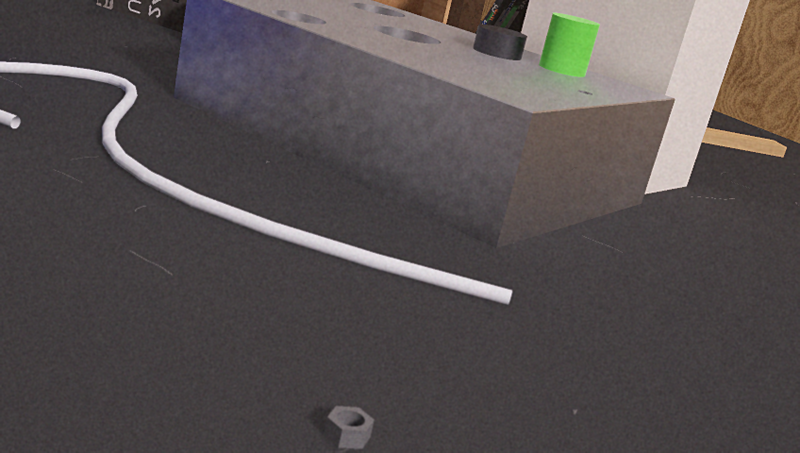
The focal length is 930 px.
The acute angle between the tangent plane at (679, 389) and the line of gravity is 90 degrees.
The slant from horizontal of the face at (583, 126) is 90 degrees.
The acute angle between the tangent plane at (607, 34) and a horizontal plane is 90 degrees.
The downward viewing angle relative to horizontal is 20 degrees.
